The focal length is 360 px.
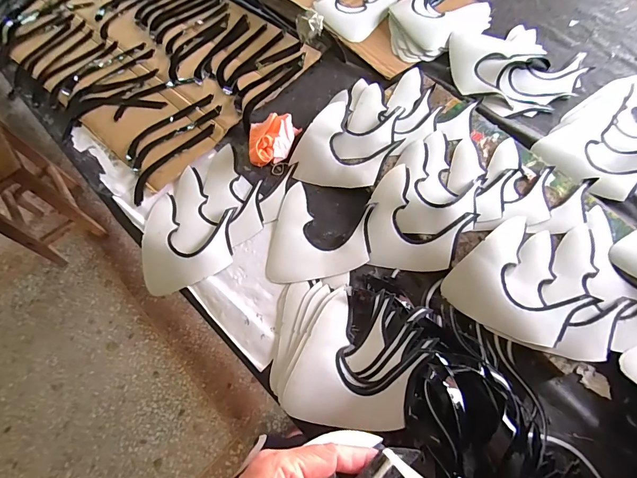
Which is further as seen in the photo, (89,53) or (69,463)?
(69,463)

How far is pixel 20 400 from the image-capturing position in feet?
4.474

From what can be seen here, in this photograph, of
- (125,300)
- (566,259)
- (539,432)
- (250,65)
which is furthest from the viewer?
(125,300)

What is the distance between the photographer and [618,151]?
0.699 metres

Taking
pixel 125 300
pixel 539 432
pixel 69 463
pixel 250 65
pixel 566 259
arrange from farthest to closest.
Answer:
pixel 125 300
pixel 69 463
pixel 250 65
pixel 566 259
pixel 539 432

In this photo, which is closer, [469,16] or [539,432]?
[539,432]

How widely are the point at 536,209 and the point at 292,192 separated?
0.442 metres

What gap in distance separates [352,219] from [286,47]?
485mm

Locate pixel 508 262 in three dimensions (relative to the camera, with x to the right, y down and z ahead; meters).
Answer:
(0.310, 0.038, 0.585)

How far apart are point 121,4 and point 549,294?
123.2 cm

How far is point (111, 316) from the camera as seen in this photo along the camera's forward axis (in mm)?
1477

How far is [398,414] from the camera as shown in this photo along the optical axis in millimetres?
502

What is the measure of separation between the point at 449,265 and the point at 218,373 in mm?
1050

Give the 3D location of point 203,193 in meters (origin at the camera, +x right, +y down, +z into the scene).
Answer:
(-0.227, -0.090, 0.711)

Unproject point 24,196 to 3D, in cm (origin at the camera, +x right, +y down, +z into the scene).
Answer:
(-134.4, -19.2, 163.9)

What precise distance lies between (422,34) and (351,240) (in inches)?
22.22

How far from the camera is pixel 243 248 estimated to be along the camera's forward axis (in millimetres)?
659

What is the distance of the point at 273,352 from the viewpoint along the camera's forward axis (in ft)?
1.889

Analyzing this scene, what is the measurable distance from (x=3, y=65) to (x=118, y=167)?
0.528 metres

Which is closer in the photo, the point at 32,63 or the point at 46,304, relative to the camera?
the point at 32,63

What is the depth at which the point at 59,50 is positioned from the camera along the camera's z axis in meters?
0.922

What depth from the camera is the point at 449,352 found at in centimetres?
54.0

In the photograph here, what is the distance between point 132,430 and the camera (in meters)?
1.287
